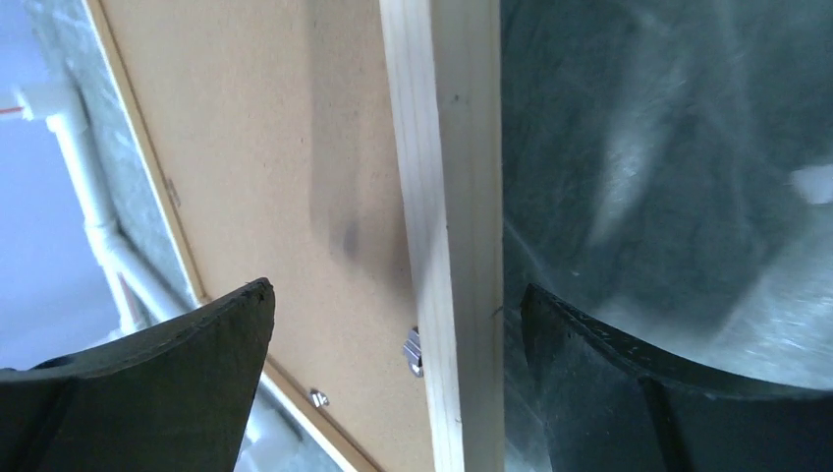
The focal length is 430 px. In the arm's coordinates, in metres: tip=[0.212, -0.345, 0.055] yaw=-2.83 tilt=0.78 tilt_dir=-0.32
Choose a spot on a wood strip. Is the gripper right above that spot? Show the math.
Wood strip: at (441, 31)
Spot straight below the gripper: (463, 246)
Offset right in the image ≈ 0.026 m (measured in the arm's xy plane; from this camera angle, the point appears left of the landing spot)
Offset up in the image ≈ 0.082 m
Image right, in the arm's axes = (cos(yaw), sin(yaw)) = (cos(-2.83), sin(-2.83)) = (-0.952, -0.307)
Image up, in the arm's axes = (-sin(yaw), cos(yaw)) = (0.307, -0.952)
Move = offset right × image right + offset up × image up = 0.026 × (-0.952, -0.307) + 0.082 × (0.307, -0.952) = (0.000, -0.086) m
New position = tip + move = (0.212, -0.345) + (0.000, -0.086) = (0.212, -0.431) m
Distance to move = √(0.000² + (-0.086)²) = 0.086 m
Lined up (within 0.02 m)? 0.086 ≥ 0.02, so no
